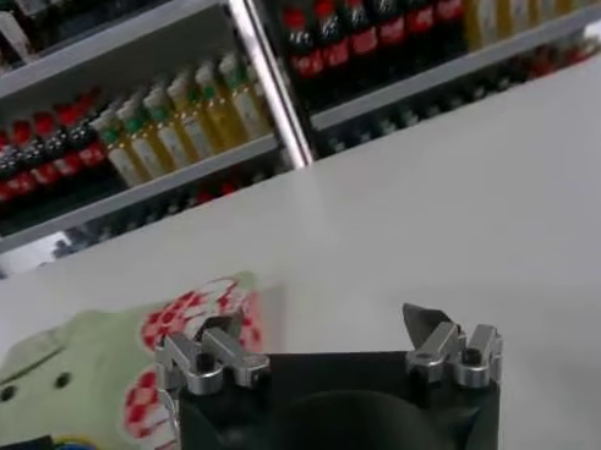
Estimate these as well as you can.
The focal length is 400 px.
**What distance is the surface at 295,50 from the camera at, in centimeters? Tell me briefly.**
The surface at 295,50 appears at a camera distance of 97.3 cm.

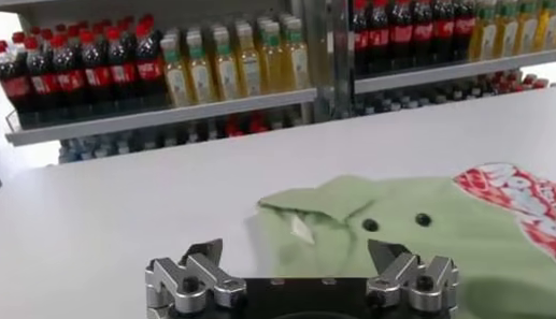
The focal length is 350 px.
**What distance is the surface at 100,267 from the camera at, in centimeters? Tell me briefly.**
The surface at 100,267 appears at a camera distance of 34.5 cm.

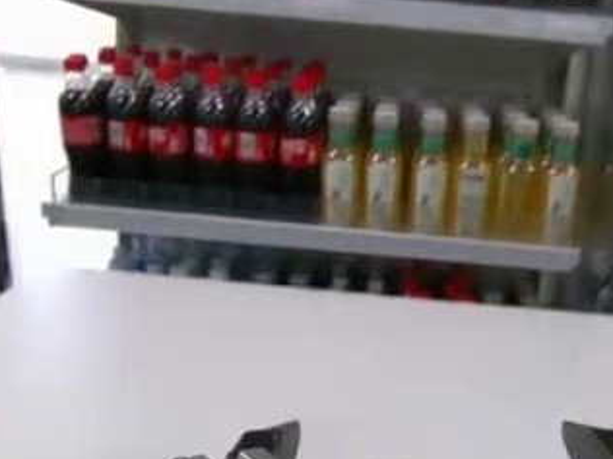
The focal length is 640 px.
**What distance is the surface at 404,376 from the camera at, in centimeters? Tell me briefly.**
The surface at 404,376 appears at a camera distance of 44.7 cm.

